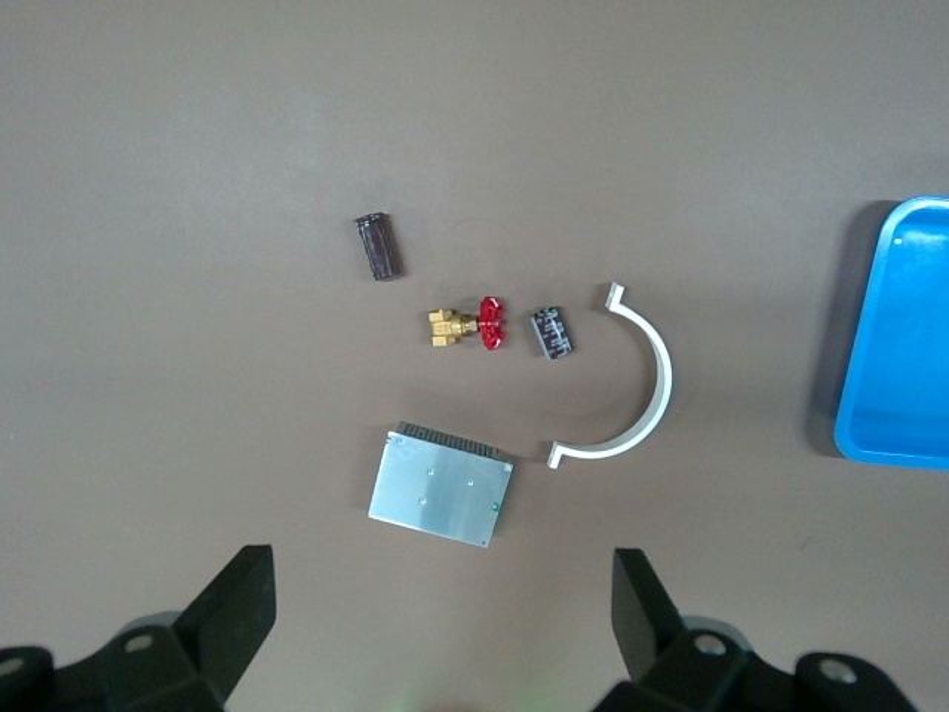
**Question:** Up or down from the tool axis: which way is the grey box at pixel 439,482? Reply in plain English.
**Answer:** For pointing at the grey box at pixel 439,482, the required vertical shift in the gripper's own frame is down.

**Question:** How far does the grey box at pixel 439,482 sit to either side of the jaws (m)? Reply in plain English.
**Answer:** The side offset from the fingertips to the grey box at pixel 439,482 works out to 0.031 m left.

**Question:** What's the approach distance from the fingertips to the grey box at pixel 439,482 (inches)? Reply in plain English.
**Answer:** The approach-axis offset between the TCP and the grey box at pixel 439,482 is 16.3 in.

